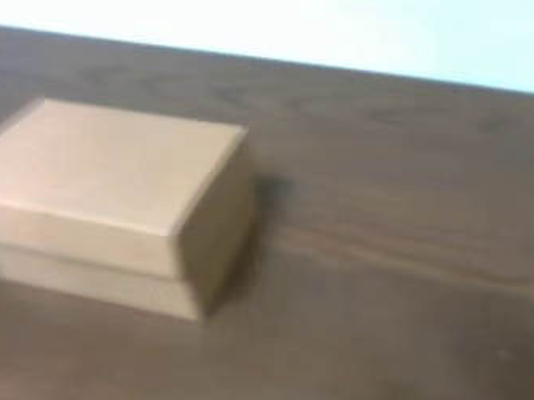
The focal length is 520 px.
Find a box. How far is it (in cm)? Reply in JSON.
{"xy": [98, 200], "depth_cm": 36.3}
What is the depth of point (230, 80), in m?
0.687
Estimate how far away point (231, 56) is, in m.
0.734
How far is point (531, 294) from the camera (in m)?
0.439
